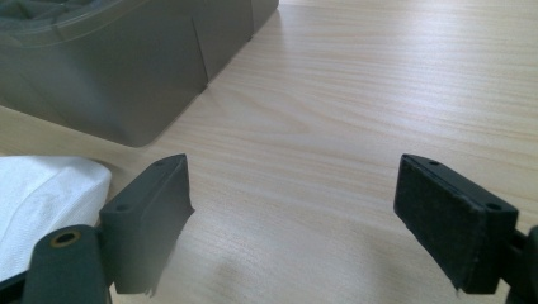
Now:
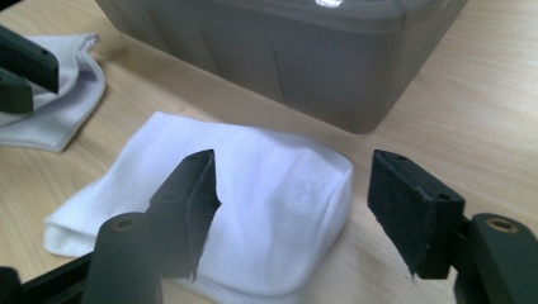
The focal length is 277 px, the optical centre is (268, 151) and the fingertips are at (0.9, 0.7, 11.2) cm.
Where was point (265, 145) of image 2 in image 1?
[35, 171]
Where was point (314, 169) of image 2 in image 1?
[62, 184]
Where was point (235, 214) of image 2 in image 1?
out of view
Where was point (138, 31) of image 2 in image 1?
out of view
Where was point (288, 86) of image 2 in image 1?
[62, 111]
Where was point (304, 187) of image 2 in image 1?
[38, 203]
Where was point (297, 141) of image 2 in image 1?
[67, 161]
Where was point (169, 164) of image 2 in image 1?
out of view
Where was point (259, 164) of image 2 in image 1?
[22, 190]
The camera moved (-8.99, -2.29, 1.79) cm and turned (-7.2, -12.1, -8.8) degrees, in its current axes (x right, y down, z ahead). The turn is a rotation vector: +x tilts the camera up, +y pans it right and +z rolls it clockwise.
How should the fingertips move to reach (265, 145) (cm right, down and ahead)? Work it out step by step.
In image 1: (35, 171)
Lens distortion: small
Corrected for the turn = (35, 171) rotated by (7.2, 12.1, 8.8) degrees = (122, 109)
Parallax in x = 122 - 265 = -143 px
Pixels from centre = 122 - 268 = -146 px
Depth = (focal length · move right - pixels from centre · move ahead) / parallax = (277 · (-8.99) - (-146) · 1.79) / (-143) = (-2490.23 - (-261.34)) / (-143) = -2228.89 / (-143) = 15.6 cm
Right of the camera = (x - centre x) · depth / focal length = (265 - 268) · 15.6 / 277 = -0.2 cm
Down from the camera = (y - centre y) · depth / focal length = (145 - 151) · 15.6 / 277 = -0.3 cm
Offset = (right, down, depth) - fingertips = (-0.2, -0.3, 15.6) - (0.9, 0.7, 11.2) = (-1.1, -1.0, 4.4) cm
If I closed now, would that point be between the fingertips? no
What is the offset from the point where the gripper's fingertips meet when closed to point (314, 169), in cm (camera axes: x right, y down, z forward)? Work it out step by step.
In image 1: (62, 184)
Lens distortion: small
Corrected for the turn = (62, 184) rotated by (7.2, 12.1, 8.8) degrees = (142, 123)
Parallax in x = 142 - 314 = -172 px
Pixels from centre = 142 - 268 = -126 px
Depth = (focal length · move right - pixels from centre · move ahead) / parallax = (277 · (-8.99) - (-126) · 1.79) / (-172) = (-2490.23 - (-225.54)) / (-172) = -2264.69 / (-172) = 13.2 cm
Right of the camera = (x - centre x) · depth / focal length = (314 - 268) · 13.2 / 277 = 2.2 cm
Down from the camera = (y - centre y) · depth / focal length = (169 - 151) · 13.2 / 277 = 0.9 cm
Offset = (right, down, depth) - fingertips = (2.2, 0.9, 13.2) - (0.9, 0.7, 11.2) = (1.3, 0.2, 2.0) cm
If I closed now, would that point be between the fingertips? no
